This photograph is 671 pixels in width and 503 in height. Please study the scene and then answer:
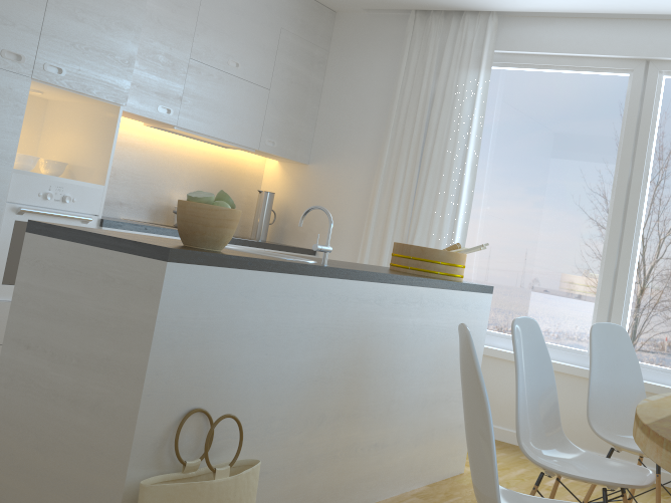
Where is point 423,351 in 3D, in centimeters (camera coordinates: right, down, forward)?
(39, 44, 398)

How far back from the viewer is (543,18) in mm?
5598

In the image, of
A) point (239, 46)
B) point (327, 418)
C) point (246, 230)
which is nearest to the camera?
point (327, 418)

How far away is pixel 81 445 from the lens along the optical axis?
264 cm

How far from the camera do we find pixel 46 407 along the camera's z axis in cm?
273

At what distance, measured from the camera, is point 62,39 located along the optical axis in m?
4.29

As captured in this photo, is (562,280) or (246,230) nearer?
(562,280)

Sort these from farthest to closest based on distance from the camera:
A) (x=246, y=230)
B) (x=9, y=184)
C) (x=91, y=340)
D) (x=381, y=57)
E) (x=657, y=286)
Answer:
(x=246, y=230), (x=381, y=57), (x=657, y=286), (x=9, y=184), (x=91, y=340)

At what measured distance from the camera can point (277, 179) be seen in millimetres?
6624

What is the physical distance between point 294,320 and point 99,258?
731mm

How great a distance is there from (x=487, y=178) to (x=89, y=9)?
2737mm

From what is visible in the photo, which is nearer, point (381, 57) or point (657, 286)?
point (657, 286)

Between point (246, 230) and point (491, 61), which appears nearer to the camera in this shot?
point (491, 61)

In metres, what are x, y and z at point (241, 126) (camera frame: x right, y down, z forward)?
(-0.61, -0.82, 5.80)

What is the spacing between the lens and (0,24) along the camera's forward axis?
4007 millimetres

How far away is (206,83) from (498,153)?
6.37 ft

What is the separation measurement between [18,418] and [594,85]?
404 cm

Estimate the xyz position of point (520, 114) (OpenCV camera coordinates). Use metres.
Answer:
(1.22, -0.90, 5.73)

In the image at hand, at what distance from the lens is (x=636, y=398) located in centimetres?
371

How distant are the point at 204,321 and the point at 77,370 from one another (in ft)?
1.26

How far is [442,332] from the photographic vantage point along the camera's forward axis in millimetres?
4118

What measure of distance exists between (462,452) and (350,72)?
299cm

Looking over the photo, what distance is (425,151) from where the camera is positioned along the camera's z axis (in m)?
5.87
